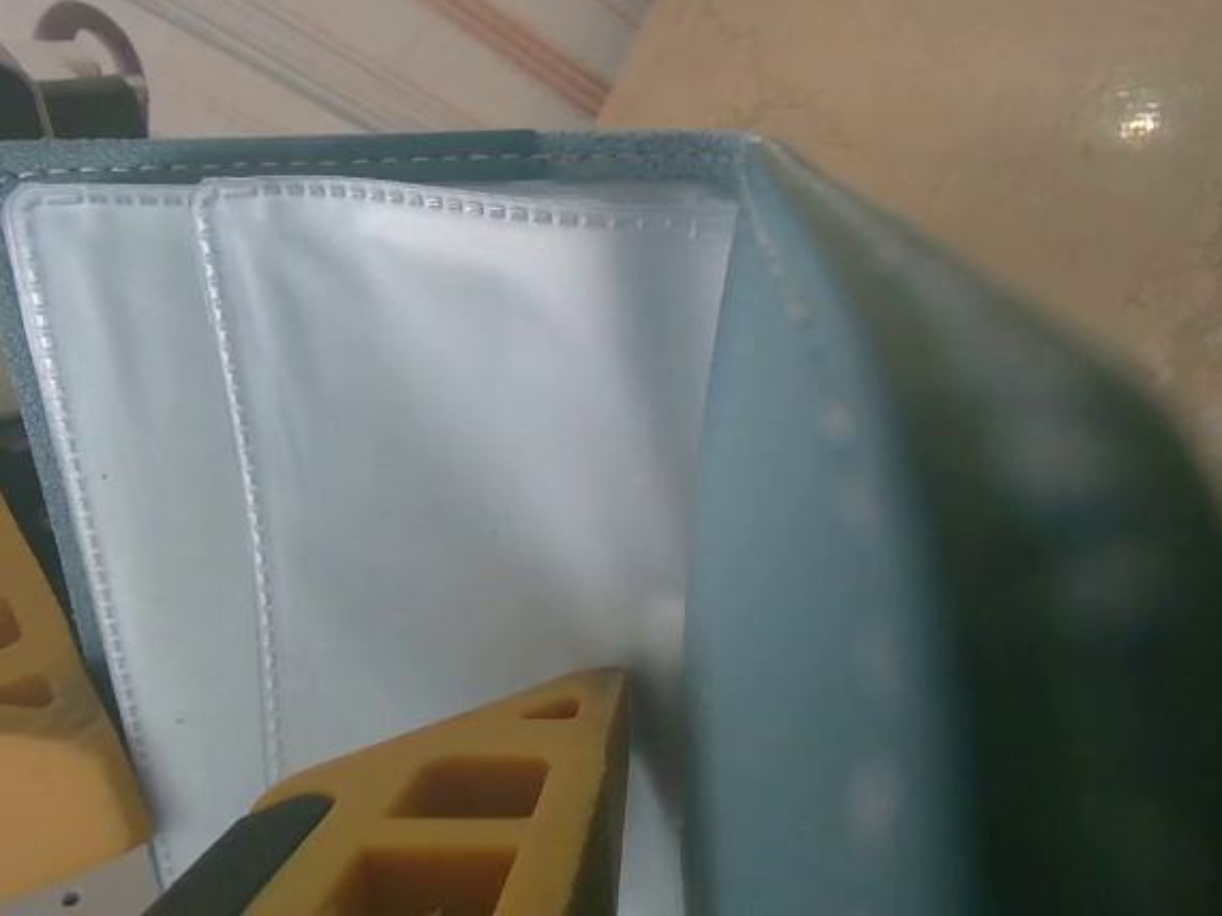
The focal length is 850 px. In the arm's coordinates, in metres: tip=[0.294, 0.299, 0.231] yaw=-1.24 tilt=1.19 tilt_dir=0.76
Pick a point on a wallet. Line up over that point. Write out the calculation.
Wallet: pixel (416, 424)
Spot straight below the gripper: (709, 705)
Error right in the image ≈ -0.010 m
Error up in the image ≈ 0.027 m
Image right, in the arm's axes = (cos(yaw), sin(yaw)) = (cos(-1.24), sin(-1.24)) = (0.325, -0.946)
Image up, in the arm's axes = (-sin(yaw), cos(yaw)) = (0.946, 0.325)
Move = error right × image right + error up × image up = -0.010 × (0.325, -0.946) + 0.027 × (0.946, 0.325) = (0.022, 0.018) m
Target = tip + move = (0.294, 0.299) + (0.022, 0.018) = (0.316, 0.317) m
Distance to move = √(0.022² + 0.018²) = 0.028 m
Lined up already (within 0.02 m)? 0.028 ≥ 0.02, so no
